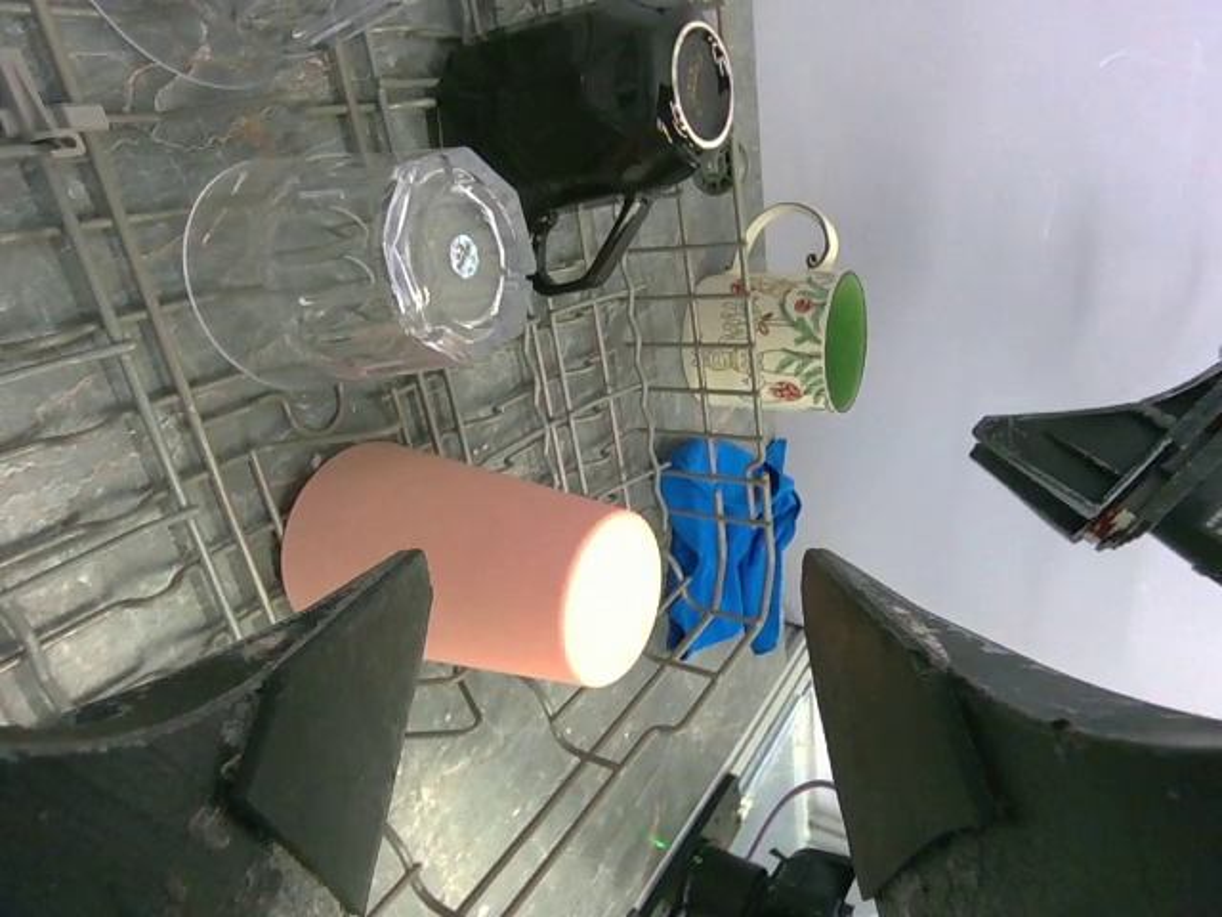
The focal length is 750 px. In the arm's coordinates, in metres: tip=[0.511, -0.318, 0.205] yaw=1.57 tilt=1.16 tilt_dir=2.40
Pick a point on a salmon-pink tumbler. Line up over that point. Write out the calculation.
Salmon-pink tumbler: pixel (545, 574)
Where the gripper would land: (147, 478)
Error right in the picture ≈ 0.057 m
Error up in the picture ≈ -0.028 m
Picture right, in the arm's axes = (cos(yaw), sin(yaw)) = (cos(1.57), sin(1.57)) = (0.001, 1.000)
Picture up, in the arm's axes = (-sin(yaw), cos(yaw)) = (-1.000, 0.001)
Move = error right · picture right + error up · picture up = 0.057 · (0.001, 1.000) + (-0.028) · (-1.000, 0.001) = (0.028, 0.057) m
Target = tip + move = (0.511, -0.318) + (0.028, 0.057) = (0.539, -0.261) m
Distance to move = √(0.028² + 0.057²) = 0.064 m
Lined up before moving (within 0.02 m)? 0.064 ≥ 0.02, so no
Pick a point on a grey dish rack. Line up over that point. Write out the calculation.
Grey dish rack: pixel (155, 469)
Where the gripper would land: (147, 478)
Error right in the picture ≈ 0.003 m
Error up in the picture ≈ 0.003 m
Picture right, in the arm's axes = (cos(yaw), sin(yaw)) = (cos(1.57), sin(1.57)) = (0.001, 1.000)
Picture up, in the arm's axes = (-sin(yaw), cos(yaw)) = (-1.000, 0.001)
Move = error right · picture right + error up · picture up = 0.003 · (0.001, 1.000) + 0.003 · (-1.000, 0.001) = (-0.003, 0.003) m
Target = tip + move = (0.511, -0.318) + (-0.003, 0.003) = (0.508, -0.315) m
Distance to move = √((-0.003)² + 0.003²) = 0.004 m
Lined up before moving (within 0.02 m)? 0.004 < 0.02, so yes
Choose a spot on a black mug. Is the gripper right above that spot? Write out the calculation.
Black mug: pixel (596, 104)
Where the gripper would land: (147, 478)
Error right in the picture ≈ 0.132 m
Error up in the picture ≈ 0.137 m
Picture right, in the arm's axes = (cos(yaw), sin(yaw)) = (cos(1.57), sin(1.57)) = (0.001, 1.000)
Picture up, in the arm's axes = (-sin(yaw), cos(yaw)) = (-1.000, 0.001)
Move = error right · picture right + error up · picture up = 0.132 · (0.001, 1.000) + 0.137 · (-1.000, 0.001) = (-0.137, 0.132) m
Target = tip + move = (0.511, -0.318) + (-0.137, 0.132) = (0.374, -0.186) m
Distance to move = √((-0.137)² + 0.132²) = 0.190 m
Lined up (within 0.02 m)? 0.190 ≥ 0.02, so no
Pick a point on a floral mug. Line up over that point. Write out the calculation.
Floral mug: pixel (799, 323)
Where the gripper would land: (147, 478)
Error right in the picture ≈ 0.379 m
Error up in the picture ≈ 0.060 m
Picture right, in the arm's axes = (cos(yaw), sin(yaw)) = (cos(1.57), sin(1.57)) = (0.001, 1.000)
Picture up, in the arm's axes = (-sin(yaw), cos(yaw)) = (-1.000, 0.001)
Move = error right · picture right + error up · picture up = 0.379 · (0.001, 1.000) + 0.060 · (-1.000, 0.001) = (-0.060, 0.379) m
Target = tip + move = (0.511, -0.318) + (-0.060, 0.379) = (0.451, 0.061) m
Distance to move = √((-0.060)² + 0.379²) = 0.384 m
Lined up before moving (within 0.02 m)? 0.384 ≥ 0.02, so no
